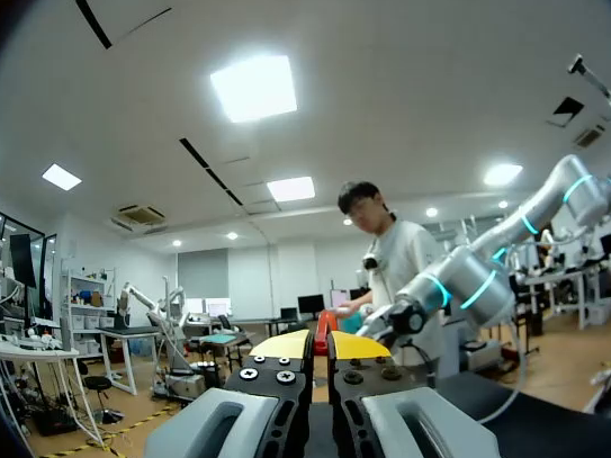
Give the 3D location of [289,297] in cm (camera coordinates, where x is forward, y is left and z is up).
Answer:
(456.9, 32.1, -135.2)

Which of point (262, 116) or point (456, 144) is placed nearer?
point (262, 116)

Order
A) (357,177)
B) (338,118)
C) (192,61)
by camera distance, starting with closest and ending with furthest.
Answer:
(192,61)
(338,118)
(357,177)

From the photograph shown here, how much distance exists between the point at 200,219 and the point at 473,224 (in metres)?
5.33

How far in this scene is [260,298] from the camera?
462.1cm

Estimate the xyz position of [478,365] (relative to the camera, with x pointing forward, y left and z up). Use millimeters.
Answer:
(1546, -1622, -1317)

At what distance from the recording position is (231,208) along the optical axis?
3.63 m

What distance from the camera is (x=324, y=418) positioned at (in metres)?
0.48

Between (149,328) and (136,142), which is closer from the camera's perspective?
(136,142)

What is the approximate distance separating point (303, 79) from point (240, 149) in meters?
1.03

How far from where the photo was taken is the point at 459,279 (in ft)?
1.28

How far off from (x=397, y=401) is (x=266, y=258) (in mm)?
4889

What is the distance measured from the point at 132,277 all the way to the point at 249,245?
267.0 cm

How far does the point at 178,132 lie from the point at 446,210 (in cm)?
450.9

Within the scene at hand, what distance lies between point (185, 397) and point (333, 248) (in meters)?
3.76

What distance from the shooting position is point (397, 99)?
177.1 cm

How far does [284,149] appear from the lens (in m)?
2.39

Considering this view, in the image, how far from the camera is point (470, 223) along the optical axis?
13.978 feet

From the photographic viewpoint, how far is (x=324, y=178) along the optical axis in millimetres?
3030

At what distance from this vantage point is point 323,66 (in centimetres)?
146.3

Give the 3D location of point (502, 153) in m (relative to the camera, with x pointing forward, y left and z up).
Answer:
(2.427, -2.796, 1.103)

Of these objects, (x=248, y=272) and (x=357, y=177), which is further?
(x=248, y=272)

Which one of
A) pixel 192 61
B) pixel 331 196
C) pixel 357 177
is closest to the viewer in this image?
pixel 192 61
